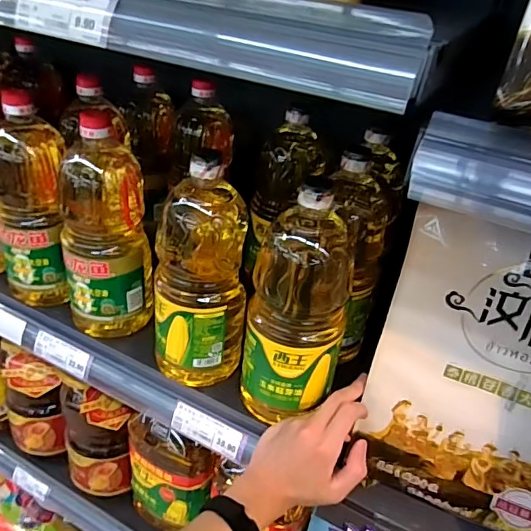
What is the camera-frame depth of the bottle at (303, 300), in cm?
52.4
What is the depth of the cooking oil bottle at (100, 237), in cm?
62.4
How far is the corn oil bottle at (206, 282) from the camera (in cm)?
56.2
